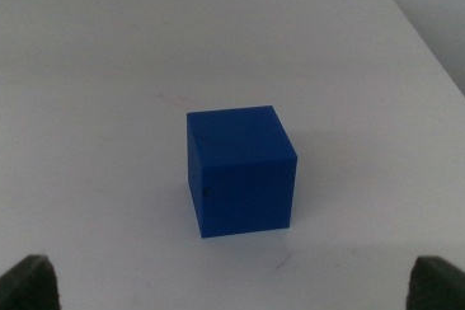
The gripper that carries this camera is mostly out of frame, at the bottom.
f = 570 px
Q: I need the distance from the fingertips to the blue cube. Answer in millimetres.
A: 171 mm
